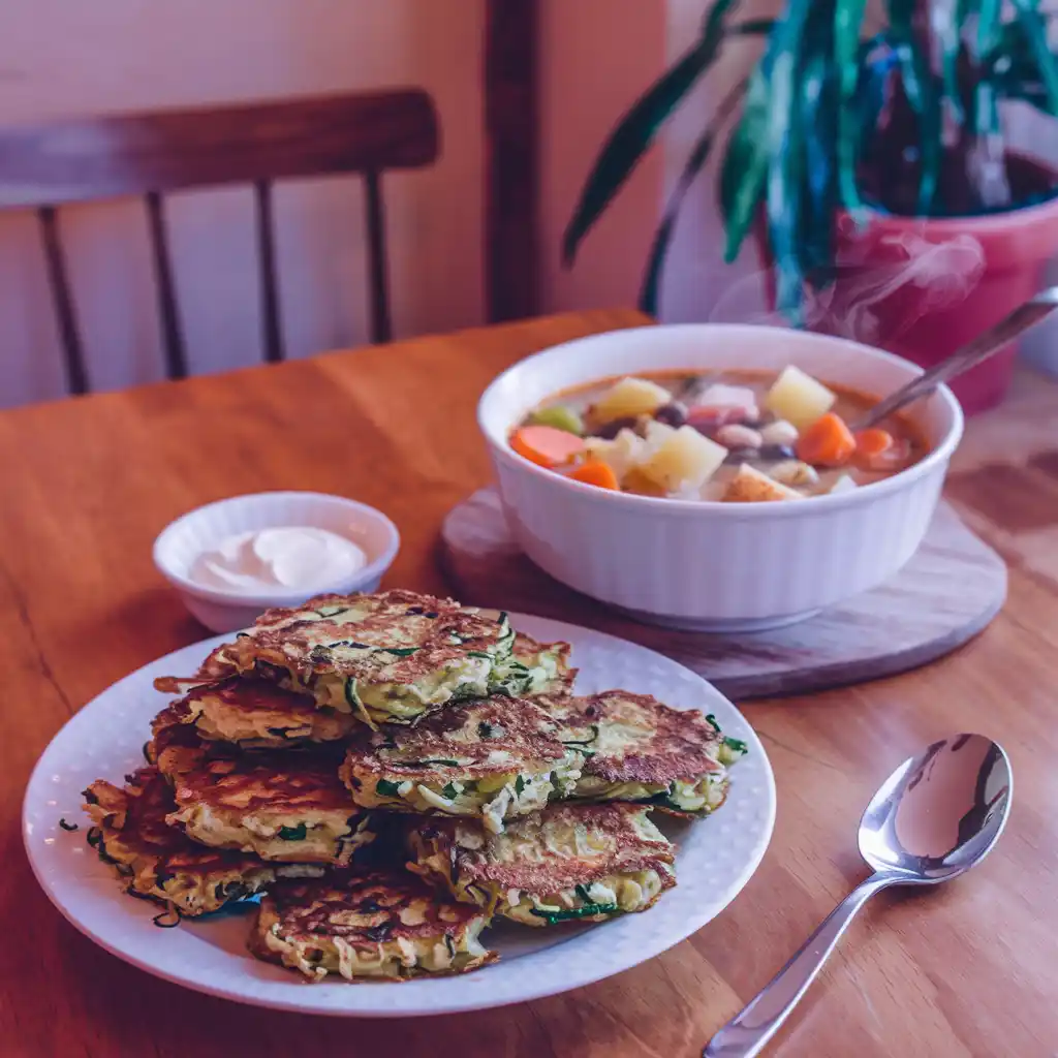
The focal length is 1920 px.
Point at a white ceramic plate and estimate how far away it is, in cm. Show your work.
Pixel: (520, 946)
Endpoints: (33, 868), (763, 846)
Span in the image = sqrt((763 - 33)**2 + (868 - 846)**2) = 730 px
Physical span ~ 22.7 cm
Distance = focal length * physical span / span in the image = 1920 * 22.7 / 730 = 59.7 cm
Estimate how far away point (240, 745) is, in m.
0.610
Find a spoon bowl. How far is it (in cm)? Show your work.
Pixel: (938, 810)
Endpoints: (875, 870), (1003, 751)
Span in the image = sqrt((1003 - 875)**2 + (870 - 751)**2) = 175 px
Physical span ~ 6.0 cm
Distance = focal length * physical span / span in the image = 1920 * 6.0 / 175 = 65.8 cm
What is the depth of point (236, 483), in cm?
90.7
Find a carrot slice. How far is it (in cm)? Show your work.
Pixel: (546, 445)
Endpoints: (511, 440), (583, 449)
Span in the image = sqrt((583 - 511)**2 + (449 - 440)**2) = 73 px
Physical span ~ 3.0 cm
Distance = focal length * physical span / span in the image = 1920 * 3.0 / 73 = 78.9 cm
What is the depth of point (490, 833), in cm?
59.0
